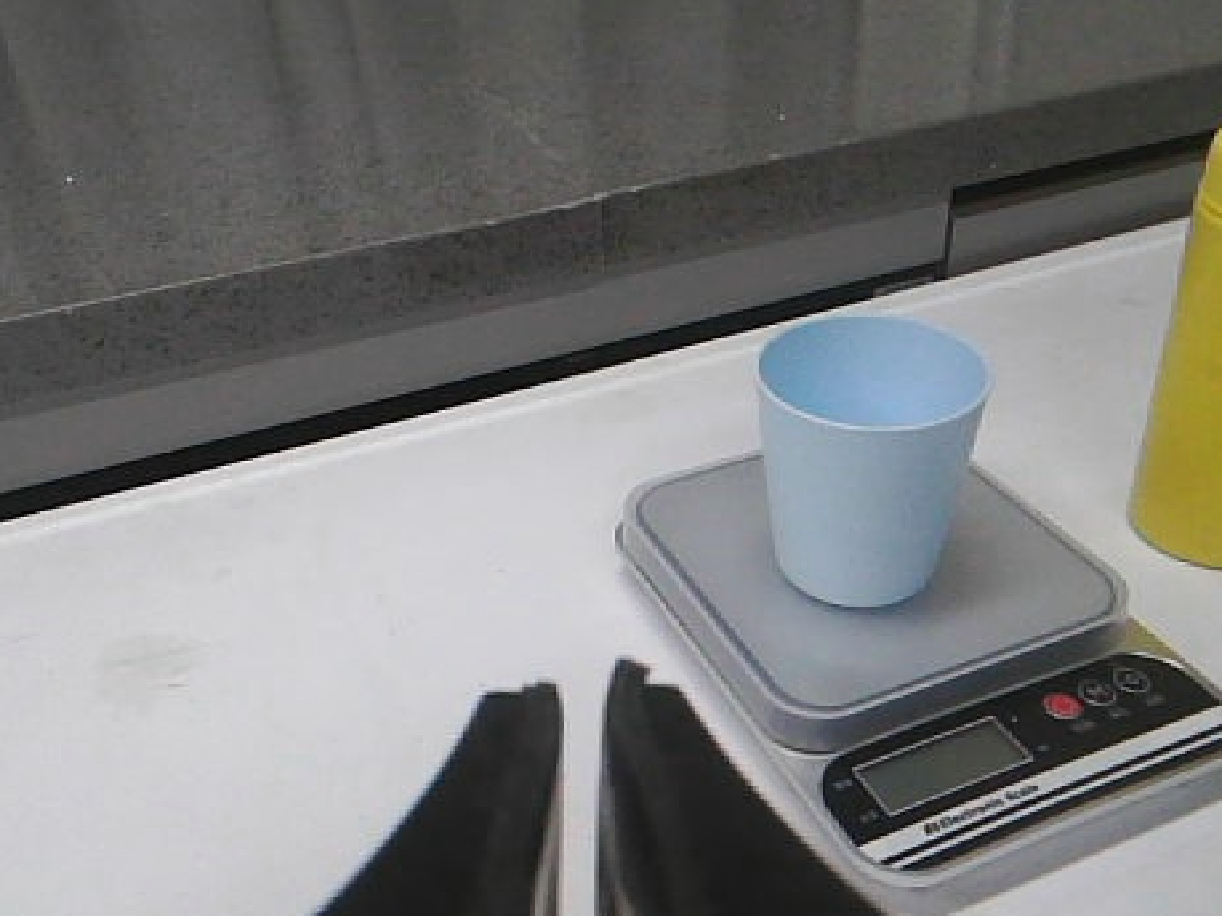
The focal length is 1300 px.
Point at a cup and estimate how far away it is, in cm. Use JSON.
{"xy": [871, 398], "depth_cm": 46.0}
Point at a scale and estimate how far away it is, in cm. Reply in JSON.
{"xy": [954, 728], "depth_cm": 42.9}
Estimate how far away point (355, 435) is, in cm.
63.8
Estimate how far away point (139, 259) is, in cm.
59.0
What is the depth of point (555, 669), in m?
0.49
